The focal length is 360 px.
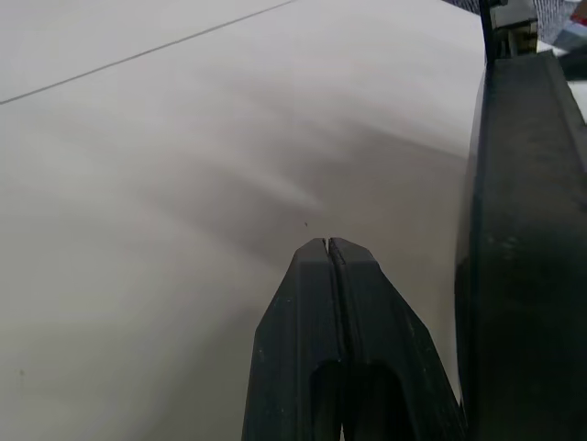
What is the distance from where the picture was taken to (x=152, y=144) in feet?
0.480

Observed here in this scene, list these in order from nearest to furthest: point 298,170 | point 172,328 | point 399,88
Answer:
point 172,328
point 298,170
point 399,88

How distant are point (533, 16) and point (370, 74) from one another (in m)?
0.134

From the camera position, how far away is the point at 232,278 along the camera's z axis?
0.372 feet

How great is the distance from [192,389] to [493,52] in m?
0.141

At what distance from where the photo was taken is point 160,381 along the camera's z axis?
0.088 metres

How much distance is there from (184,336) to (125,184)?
2.46 inches

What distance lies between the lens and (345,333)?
6.2 cm

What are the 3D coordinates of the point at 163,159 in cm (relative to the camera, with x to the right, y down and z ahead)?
(-5.1, -2.5, 14.2)

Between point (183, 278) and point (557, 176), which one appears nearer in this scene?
point (557, 176)

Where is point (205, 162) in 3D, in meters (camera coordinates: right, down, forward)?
(-0.036, -0.025, 0.147)

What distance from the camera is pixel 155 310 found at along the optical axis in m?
0.100

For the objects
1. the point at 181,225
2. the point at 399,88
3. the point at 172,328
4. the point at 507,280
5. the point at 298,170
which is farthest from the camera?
the point at 399,88

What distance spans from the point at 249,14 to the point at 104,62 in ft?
0.464

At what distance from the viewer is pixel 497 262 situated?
0.069 metres

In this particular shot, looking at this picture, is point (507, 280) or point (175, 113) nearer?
point (507, 280)

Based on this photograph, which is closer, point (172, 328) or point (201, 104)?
point (172, 328)

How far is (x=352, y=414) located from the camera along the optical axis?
2.44 inches

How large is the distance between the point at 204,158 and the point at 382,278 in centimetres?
10.2

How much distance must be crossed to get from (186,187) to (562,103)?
0.398 ft

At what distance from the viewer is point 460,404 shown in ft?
0.205

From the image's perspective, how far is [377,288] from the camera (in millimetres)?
69

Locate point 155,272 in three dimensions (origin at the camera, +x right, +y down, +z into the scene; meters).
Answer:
(-0.041, 0.015, 0.108)
